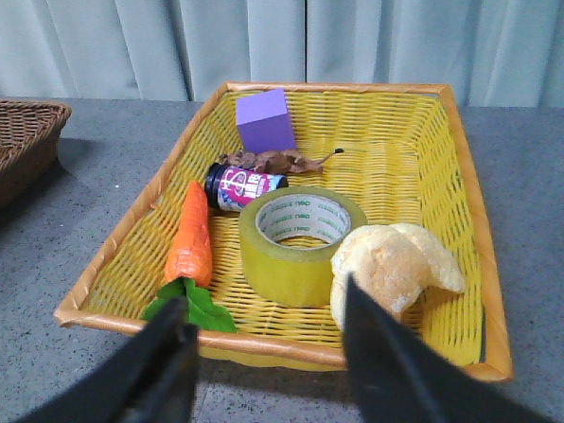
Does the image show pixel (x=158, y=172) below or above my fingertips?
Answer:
above
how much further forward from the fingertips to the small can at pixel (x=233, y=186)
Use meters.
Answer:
0.350 meters
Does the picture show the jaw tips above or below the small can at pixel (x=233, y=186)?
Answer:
below
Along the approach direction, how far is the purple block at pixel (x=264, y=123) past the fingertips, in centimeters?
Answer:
42.6 centimeters
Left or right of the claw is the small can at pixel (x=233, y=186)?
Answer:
left
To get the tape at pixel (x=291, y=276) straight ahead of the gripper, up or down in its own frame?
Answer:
down
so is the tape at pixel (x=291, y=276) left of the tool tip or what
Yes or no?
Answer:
no
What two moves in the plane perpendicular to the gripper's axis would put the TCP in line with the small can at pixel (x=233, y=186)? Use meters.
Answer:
left: 0.031 meters, then down: 0.083 meters
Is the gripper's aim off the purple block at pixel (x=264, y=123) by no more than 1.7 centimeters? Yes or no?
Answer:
no
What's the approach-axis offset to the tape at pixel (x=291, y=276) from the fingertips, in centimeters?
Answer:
22.3 centimeters
